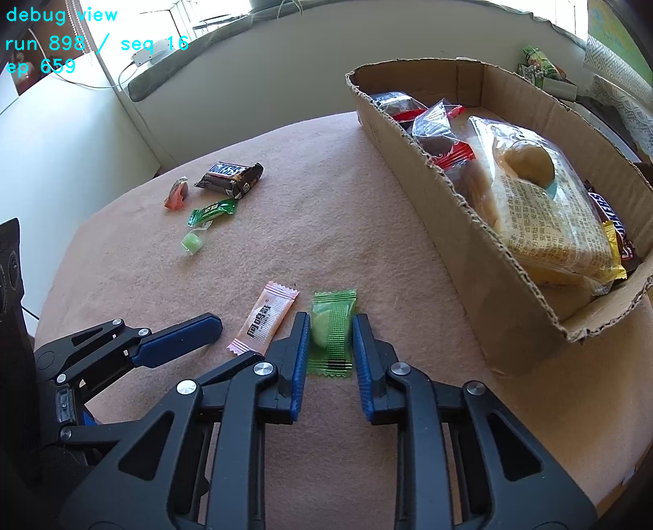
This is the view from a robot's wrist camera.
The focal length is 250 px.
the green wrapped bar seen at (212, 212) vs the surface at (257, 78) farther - The surface at (257, 78).
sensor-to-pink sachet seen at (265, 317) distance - 0.133m.
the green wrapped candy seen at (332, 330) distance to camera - 0.118m.
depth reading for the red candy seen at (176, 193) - 0.219m.
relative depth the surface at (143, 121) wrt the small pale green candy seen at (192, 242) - 0.340m.
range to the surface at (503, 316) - 0.069m.
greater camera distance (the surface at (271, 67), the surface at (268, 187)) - The surface at (271, 67).
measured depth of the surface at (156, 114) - 0.512m.
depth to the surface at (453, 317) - 0.112m.
